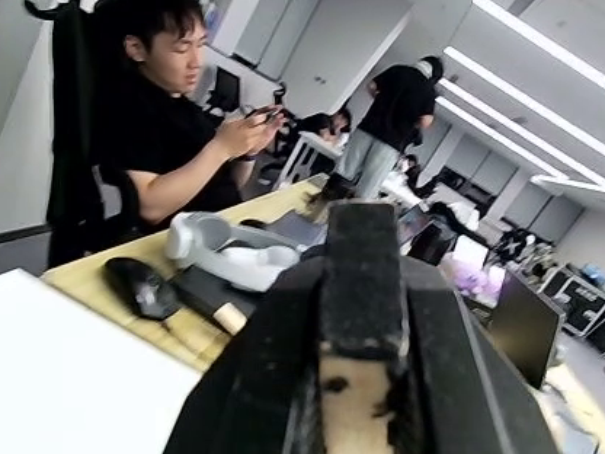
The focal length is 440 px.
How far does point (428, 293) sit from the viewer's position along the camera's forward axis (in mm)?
72

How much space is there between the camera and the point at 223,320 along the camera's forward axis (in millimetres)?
555

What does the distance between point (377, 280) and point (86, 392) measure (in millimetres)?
407

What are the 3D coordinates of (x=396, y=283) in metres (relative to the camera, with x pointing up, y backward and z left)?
(-0.009, -0.068, -0.015)

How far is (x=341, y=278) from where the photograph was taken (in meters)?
0.070

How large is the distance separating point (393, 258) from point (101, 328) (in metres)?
0.478

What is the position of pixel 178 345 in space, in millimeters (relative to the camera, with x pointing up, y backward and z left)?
(-137, -524, 141)

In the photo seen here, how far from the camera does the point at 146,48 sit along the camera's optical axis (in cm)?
106.5

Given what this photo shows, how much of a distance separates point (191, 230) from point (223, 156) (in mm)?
486

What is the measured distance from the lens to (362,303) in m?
0.066

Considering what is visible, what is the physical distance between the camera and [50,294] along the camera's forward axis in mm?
496

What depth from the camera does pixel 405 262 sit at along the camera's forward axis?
85 millimetres

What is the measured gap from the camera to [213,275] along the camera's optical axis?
66.3cm

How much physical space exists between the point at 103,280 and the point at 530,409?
0.585m

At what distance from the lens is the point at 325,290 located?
0.069 m

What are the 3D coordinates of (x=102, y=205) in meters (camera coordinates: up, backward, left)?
(0.044, -1.069, 0.441)
